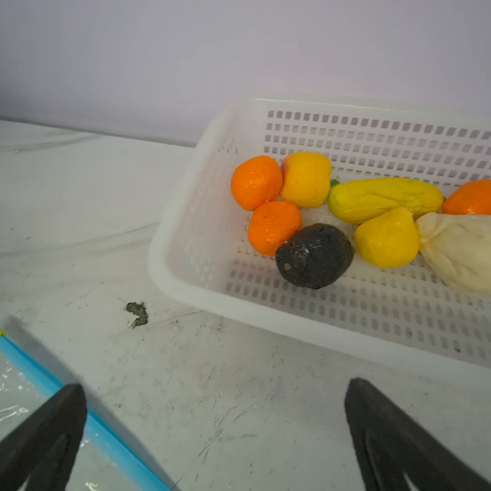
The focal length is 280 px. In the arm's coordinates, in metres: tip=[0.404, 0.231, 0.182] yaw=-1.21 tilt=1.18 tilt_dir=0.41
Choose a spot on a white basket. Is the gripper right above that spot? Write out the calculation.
White basket: pixel (165, 246)
Going straight down, the gripper lands at: (230, 449)
Offset right in the image ≈ -0.039 m
Offset up in the image ≈ 0.108 m
Image right, in the arm's axes = (cos(yaw), sin(yaw)) = (cos(-1.21), sin(-1.21)) = (0.353, -0.936)
Image up, in the arm's axes = (-sin(yaw), cos(yaw)) = (0.936, 0.353)
Move = offset right * image right + offset up * image up = -0.039 * (0.353, -0.936) + 0.108 * (0.936, 0.353) = (0.087, 0.075) m
Goal = tip + move = (0.404, 0.231) + (0.087, 0.075) = (0.491, 0.306) m
Length of the move = sqrt(0.087^2 + 0.075^2) = 0.115 m
Lined up (within 0.02 m)? 0.115 >= 0.02, so no
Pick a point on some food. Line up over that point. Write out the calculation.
Food: pixel (386, 199)
Going straight down, the gripper lands at: (230, 449)
Offset right in the image ≈ 0.177 m
Offset up in the image ≈ 0.195 m
Image right, in the arm's axes = (cos(yaw), sin(yaw)) = (cos(-1.21), sin(-1.21)) = (0.353, -0.936)
Image up, in the arm's axes = (-sin(yaw), cos(yaw)) = (0.936, 0.353)
Move = offset right * image right + offset up * image up = 0.177 * (0.353, -0.936) + 0.195 * (0.936, 0.353) = (0.245, -0.097) m
Goal = tip + move = (0.404, 0.231) + (0.245, -0.097) = (0.649, 0.134) m
Length of the move = sqrt(0.245^2 + (-0.097)^2) = 0.264 m
Already lined up (within 0.02 m)? 0.264 >= 0.02, so no
